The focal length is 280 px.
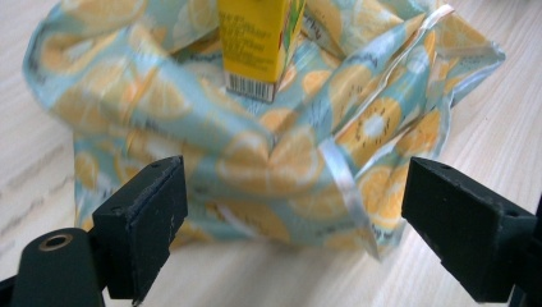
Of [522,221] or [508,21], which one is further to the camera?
[508,21]

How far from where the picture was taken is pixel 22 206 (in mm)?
172

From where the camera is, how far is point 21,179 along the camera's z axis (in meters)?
0.181

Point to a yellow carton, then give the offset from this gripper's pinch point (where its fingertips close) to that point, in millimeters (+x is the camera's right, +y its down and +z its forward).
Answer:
(258, 44), offset (-17, -76, 60)

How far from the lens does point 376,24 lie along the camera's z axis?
0.213m

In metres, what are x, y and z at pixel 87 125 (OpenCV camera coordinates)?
(-0.086, -0.013, 0.128)

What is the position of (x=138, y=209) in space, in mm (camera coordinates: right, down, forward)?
(-32, 13, 66)

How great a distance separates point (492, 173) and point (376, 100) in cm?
12.0

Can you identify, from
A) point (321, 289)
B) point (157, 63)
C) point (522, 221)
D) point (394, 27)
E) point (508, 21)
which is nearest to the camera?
point (522, 221)

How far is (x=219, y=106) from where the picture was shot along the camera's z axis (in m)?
0.120

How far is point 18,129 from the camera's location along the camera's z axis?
0.650 ft

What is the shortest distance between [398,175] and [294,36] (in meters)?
0.135

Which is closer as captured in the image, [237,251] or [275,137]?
[275,137]

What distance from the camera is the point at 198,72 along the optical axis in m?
0.234

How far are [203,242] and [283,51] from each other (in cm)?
13.6

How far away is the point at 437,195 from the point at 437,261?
0.120 m

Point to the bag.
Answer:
[269, 147]

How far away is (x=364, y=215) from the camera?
121 mm

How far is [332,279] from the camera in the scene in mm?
163
